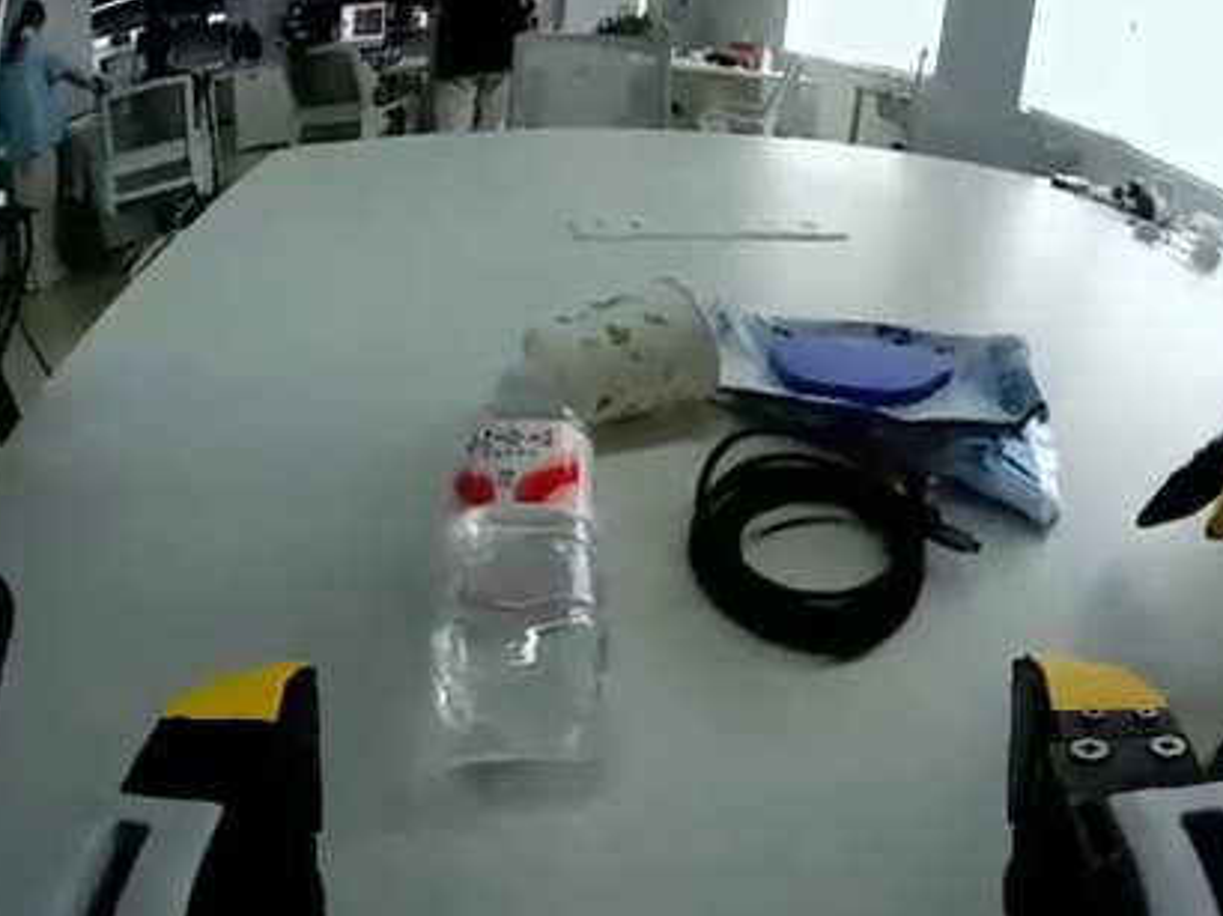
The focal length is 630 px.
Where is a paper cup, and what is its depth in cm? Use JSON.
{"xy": [633, 353], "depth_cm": 29.6}
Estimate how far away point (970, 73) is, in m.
2.611
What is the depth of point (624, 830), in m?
0.156
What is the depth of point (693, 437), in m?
0.327
